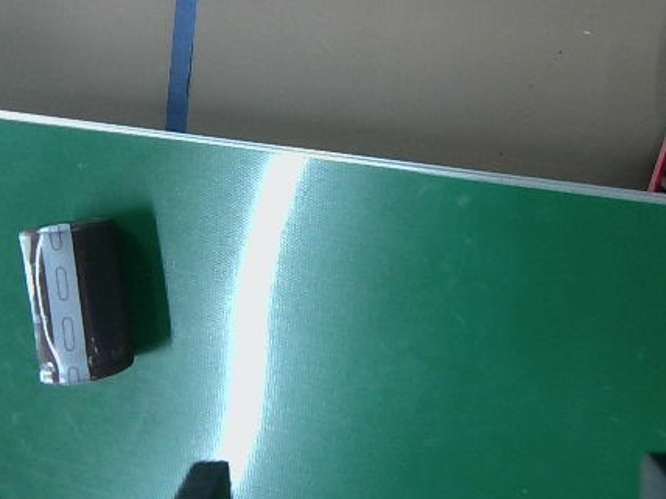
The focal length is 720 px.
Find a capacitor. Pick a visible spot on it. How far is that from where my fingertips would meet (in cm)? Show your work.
Where the fingertips would meet: at (433, 476), depth ≈ 16.0 cm
Capacitor: at (69, 257), depth ≈ 23.8 cm
Forward = object depth - fingertip depth = 23.8 - 16.0 = 7.8 cm
Right of the fingertips ≈ -11.5 cm
Down from the fingertips ≈ -4.3 cm
Distance = √(forward² + right² + down²) = √(7.8² + (-11.5)² + (-4.3)²) = 14.5 cm
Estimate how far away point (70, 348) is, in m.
0.24
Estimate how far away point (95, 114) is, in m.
0.33
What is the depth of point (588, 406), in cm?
21.9
